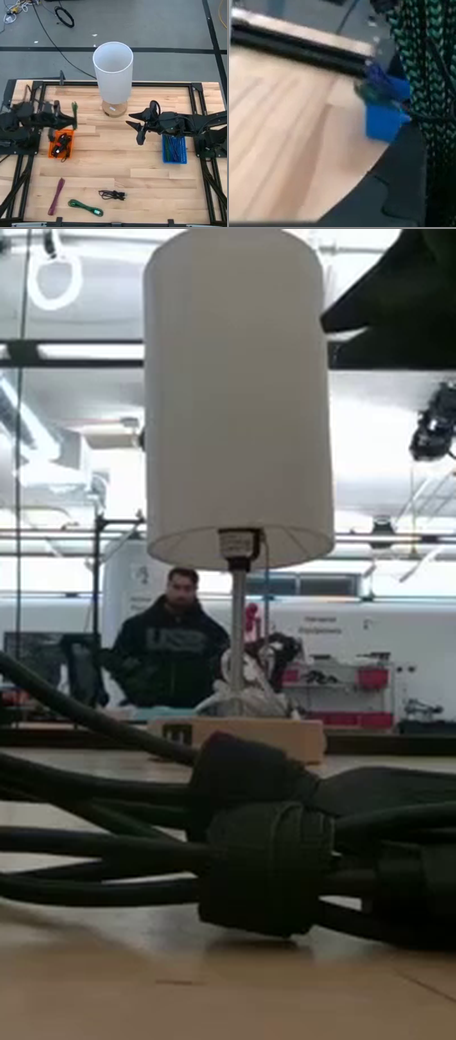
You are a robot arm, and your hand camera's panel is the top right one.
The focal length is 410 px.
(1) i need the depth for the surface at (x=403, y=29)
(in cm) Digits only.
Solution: 8.7
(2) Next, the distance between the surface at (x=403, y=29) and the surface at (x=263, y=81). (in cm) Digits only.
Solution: 61.2
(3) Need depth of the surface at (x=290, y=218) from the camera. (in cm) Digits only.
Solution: 44.8
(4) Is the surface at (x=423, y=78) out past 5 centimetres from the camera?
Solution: Yes
